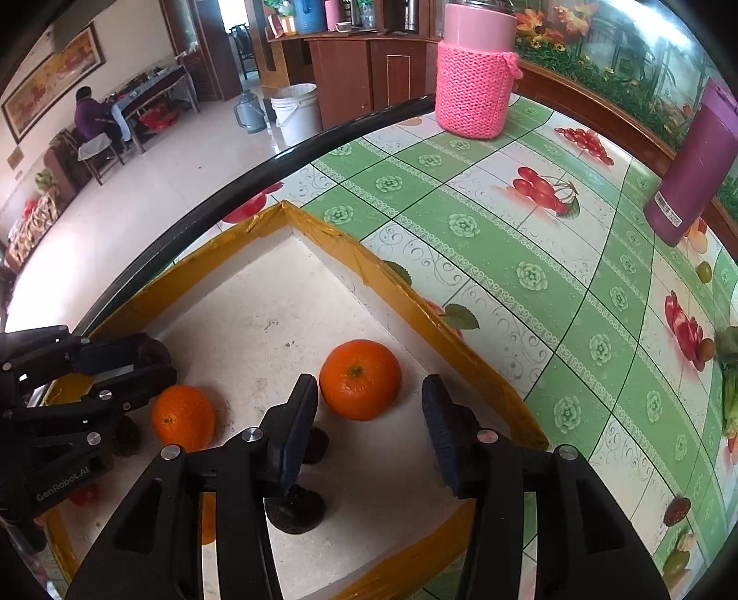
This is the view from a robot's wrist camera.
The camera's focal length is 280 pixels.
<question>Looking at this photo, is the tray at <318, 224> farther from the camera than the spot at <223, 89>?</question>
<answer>No</answer>
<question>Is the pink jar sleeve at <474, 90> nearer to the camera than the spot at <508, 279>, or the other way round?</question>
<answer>The spot at <508, 279></answer>
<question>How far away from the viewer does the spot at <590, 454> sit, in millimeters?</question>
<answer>103 mm</answer>
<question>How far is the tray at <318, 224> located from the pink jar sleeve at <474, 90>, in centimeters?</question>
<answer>20.3 cm</answer>
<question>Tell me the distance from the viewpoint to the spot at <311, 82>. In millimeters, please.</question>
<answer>1406 mm</answer>
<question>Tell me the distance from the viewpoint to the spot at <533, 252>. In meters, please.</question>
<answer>0.166 m</answer>
